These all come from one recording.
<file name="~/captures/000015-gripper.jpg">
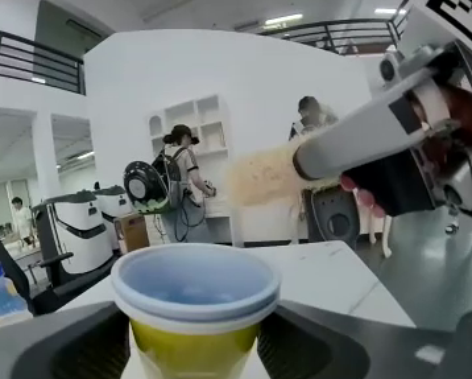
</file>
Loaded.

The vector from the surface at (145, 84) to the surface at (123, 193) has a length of 1.61 m.
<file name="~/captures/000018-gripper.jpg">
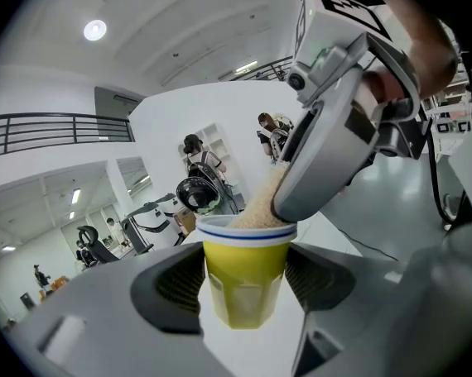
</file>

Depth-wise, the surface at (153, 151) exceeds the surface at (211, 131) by 0.51 m.
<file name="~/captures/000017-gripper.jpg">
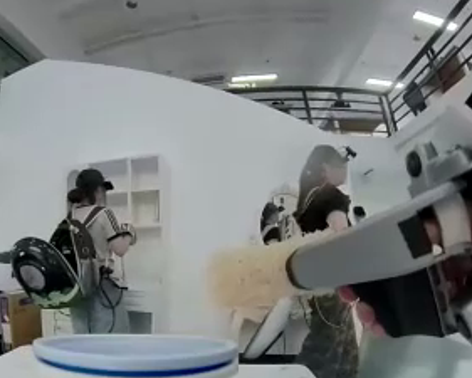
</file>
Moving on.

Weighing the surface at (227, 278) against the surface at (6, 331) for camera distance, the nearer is the surface at (227, 278).
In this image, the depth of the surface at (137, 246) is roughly 2.11 m.
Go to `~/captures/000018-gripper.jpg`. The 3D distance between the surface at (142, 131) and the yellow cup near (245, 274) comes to 3.87 m.
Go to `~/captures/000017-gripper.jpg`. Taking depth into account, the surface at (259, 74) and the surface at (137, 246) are 6.97 m apart.
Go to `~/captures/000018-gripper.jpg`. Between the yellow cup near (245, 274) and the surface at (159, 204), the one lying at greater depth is the surface at (159, 204).
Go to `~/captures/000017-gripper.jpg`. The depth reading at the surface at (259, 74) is 7.75 m.
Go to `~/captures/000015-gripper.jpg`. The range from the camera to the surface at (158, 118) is 2.30 m.
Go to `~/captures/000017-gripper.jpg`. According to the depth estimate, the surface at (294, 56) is 7.23 m from the camera.
